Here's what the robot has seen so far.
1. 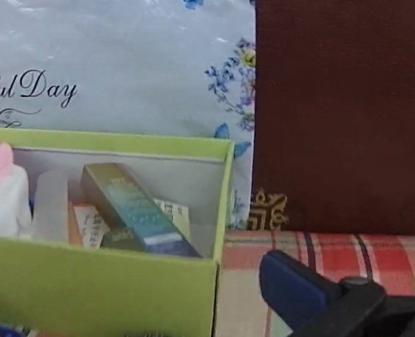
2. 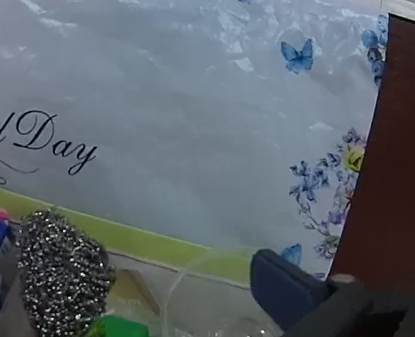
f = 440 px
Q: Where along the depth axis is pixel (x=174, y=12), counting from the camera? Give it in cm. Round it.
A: ~24 cm
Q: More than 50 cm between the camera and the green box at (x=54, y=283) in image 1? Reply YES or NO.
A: NO
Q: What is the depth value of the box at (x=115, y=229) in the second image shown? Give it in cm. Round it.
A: ~26 cm
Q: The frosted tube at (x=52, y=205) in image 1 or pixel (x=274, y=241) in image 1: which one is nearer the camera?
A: the frosted tube at (x=52, y=205) in image 1
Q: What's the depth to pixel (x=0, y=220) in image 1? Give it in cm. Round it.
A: ~31 cm
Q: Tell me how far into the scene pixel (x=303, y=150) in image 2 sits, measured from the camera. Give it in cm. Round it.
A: ~25 cm
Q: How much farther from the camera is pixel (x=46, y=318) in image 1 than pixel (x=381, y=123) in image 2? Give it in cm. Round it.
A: 4 cm
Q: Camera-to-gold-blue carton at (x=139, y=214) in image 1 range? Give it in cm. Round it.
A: ~33 cm
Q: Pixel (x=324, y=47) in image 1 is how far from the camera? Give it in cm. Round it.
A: ~35 cm
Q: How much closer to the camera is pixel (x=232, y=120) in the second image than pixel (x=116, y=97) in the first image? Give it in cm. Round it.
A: 13 cm
